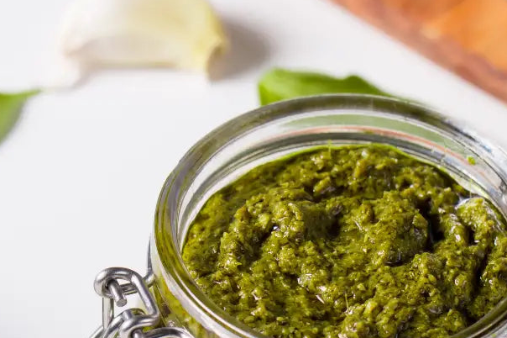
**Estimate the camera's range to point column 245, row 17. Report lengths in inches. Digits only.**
23.2

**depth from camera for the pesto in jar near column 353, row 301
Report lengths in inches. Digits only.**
15.5

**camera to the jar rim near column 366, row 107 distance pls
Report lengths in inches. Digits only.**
16.9

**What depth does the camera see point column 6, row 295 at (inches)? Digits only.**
19.5

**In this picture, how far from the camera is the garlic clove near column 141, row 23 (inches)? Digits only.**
21.9

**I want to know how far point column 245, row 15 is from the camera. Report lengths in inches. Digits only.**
23.2

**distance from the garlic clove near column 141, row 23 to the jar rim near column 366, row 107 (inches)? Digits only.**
5.8

